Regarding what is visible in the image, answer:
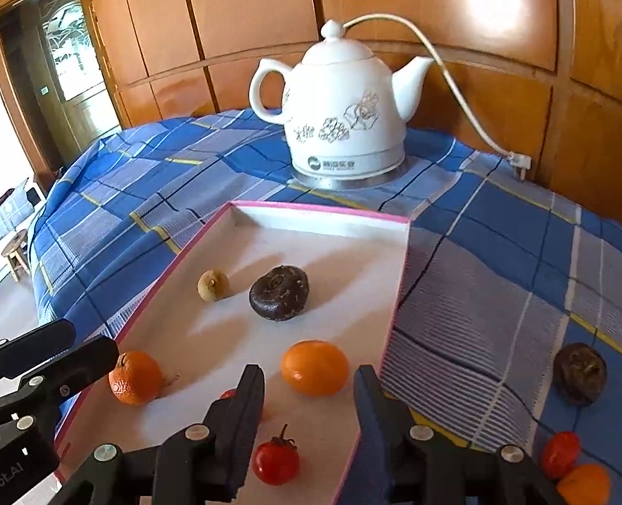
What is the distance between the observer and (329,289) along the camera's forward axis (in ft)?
0.815

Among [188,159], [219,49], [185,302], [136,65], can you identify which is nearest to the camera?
[185,302]

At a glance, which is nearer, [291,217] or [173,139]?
[291,217]

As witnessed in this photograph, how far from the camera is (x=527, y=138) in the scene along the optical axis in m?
0.345

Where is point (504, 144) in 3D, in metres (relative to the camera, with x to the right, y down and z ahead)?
(0.281, -0.168, 0.377)

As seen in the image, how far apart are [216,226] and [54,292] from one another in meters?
0.234

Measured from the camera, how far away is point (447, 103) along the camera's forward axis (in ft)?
1.321

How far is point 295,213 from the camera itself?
0.300 m

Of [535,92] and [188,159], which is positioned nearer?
[535,92]

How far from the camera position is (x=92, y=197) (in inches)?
20.76

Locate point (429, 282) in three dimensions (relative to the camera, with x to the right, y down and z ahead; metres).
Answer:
(0.095, 0.023, 0.238)

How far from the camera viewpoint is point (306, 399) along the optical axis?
0.592ft

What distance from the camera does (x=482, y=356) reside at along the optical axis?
0.179 metres

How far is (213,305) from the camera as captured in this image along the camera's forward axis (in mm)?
251

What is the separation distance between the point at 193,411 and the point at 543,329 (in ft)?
0.895

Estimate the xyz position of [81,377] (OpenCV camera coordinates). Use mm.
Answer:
(-99, 50, 99)

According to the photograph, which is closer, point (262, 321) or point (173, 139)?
point (262, 321)

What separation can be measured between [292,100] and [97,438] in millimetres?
383

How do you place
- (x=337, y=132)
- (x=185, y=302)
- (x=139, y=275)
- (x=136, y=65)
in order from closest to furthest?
(x=185, y=302) < (x=139, y=275) < (x=337, y=132) < (x=136, y=65)

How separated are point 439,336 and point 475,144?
34.8 cm

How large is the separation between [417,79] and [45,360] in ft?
1.337

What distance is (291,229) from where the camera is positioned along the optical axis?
312mm

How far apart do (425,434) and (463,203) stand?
294 mm
